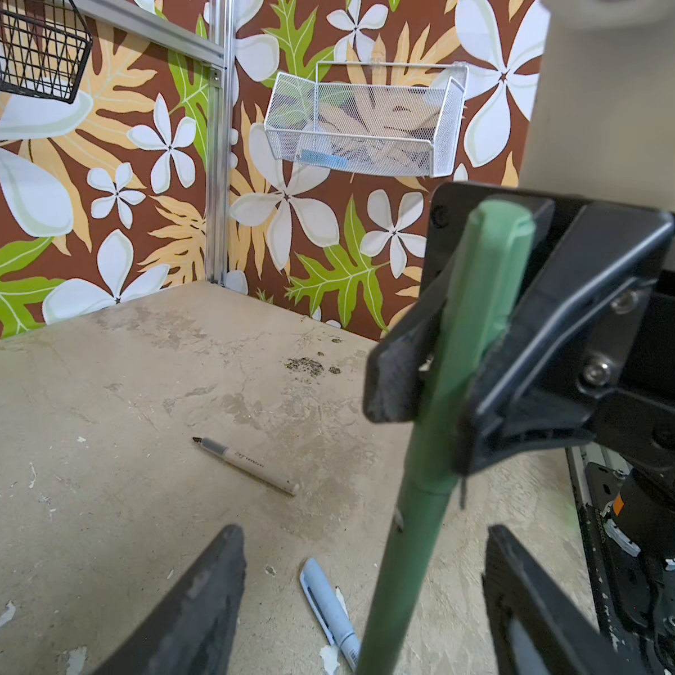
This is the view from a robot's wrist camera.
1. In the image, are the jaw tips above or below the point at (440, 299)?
below
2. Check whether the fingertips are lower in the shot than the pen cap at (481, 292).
yes
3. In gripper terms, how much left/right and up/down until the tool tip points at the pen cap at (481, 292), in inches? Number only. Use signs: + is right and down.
+0.9, -2.5
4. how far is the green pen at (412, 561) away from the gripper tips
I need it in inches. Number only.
0.5
